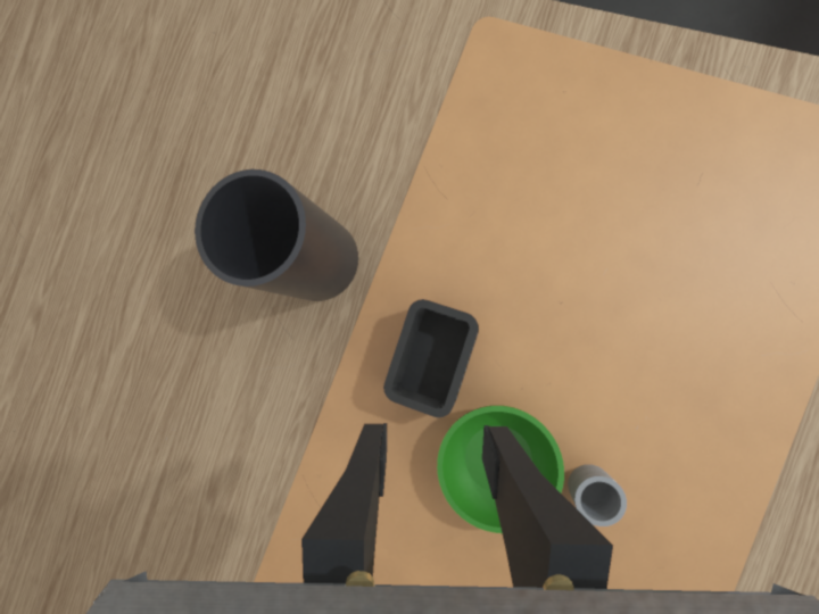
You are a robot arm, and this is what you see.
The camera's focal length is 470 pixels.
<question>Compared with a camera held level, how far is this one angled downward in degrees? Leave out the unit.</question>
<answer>80</answer>
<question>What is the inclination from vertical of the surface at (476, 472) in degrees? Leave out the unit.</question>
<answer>88</answer>
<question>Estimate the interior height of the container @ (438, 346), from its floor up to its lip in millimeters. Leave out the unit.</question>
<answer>42</answer>
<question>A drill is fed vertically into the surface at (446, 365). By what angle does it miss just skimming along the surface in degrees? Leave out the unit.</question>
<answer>90</answer>
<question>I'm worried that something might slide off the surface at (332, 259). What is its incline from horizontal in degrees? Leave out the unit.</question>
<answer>90</answer>
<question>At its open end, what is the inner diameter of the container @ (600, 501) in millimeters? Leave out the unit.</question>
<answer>29</answer>
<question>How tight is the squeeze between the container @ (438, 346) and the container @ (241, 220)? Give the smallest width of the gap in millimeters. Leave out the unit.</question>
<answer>67</answer>
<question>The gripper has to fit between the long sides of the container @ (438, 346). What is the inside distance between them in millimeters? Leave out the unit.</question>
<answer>43</answer>
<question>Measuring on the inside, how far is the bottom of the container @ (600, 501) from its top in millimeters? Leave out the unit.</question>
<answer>35</answer>
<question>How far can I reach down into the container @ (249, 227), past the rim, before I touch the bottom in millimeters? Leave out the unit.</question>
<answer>122</answer>
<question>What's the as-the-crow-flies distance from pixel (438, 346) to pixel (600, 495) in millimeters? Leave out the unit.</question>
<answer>177</answer>
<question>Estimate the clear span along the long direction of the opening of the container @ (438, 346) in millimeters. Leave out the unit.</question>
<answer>71</answer>
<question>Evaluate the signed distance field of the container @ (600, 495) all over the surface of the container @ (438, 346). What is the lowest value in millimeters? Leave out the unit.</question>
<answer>109</answer>
